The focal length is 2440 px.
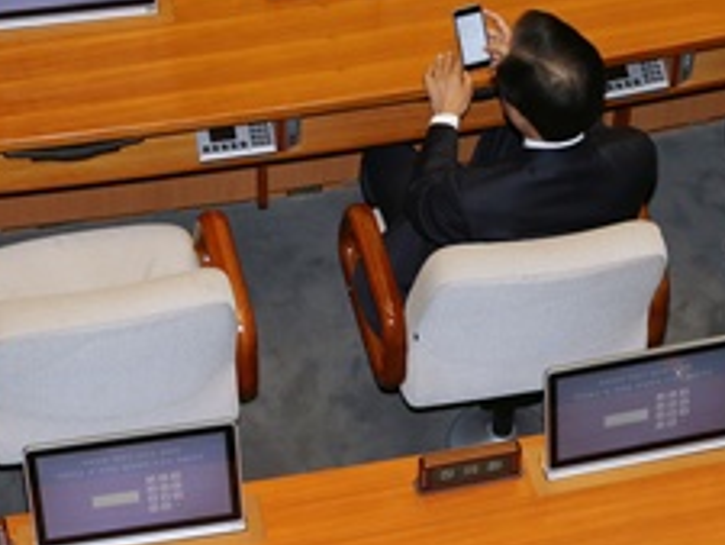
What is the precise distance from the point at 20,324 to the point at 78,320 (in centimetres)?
11

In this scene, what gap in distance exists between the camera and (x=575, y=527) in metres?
4.67

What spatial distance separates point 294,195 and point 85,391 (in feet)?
4.50

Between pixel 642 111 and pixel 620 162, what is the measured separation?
3.55 ft

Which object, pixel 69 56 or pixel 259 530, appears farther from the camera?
pixel 69 56

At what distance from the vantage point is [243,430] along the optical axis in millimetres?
5638

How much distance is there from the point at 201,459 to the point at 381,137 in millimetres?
1390

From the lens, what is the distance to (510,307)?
192 inches

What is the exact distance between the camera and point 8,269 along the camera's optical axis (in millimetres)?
5406

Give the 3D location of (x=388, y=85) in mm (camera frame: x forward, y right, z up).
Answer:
(5505, 58, 418)

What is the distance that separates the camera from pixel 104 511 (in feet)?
15.0

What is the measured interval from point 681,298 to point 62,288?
1538 mm

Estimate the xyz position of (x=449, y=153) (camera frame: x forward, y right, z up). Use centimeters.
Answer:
(522, 19, 25)

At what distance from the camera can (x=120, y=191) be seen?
602 cm

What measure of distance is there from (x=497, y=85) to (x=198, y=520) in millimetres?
1189

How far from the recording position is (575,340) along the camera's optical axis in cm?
502

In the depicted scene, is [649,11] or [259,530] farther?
[649,11]

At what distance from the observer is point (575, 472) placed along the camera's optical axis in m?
4.75

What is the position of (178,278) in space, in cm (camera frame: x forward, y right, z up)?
(476, -36, -1)

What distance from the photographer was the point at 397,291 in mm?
5166
